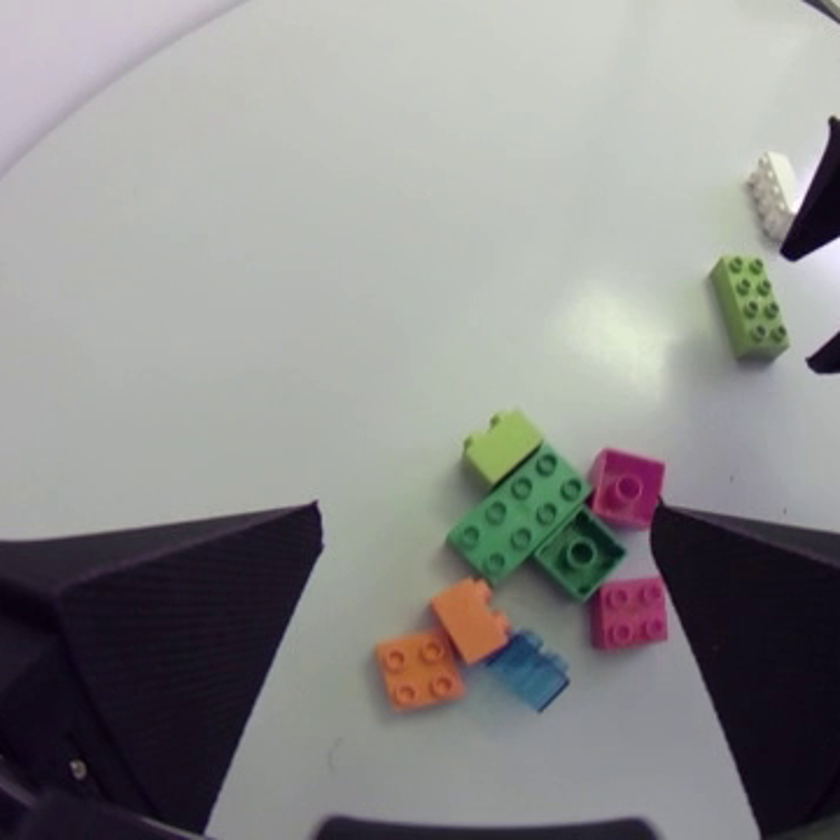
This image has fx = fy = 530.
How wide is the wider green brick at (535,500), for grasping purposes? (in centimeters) 3.1 centimeters
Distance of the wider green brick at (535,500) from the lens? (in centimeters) 23.2 centimeters
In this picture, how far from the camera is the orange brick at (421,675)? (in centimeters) 19.8 centimeters
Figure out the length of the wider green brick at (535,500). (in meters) 0.062 meters
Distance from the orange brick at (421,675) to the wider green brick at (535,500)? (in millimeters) 93 millimeters
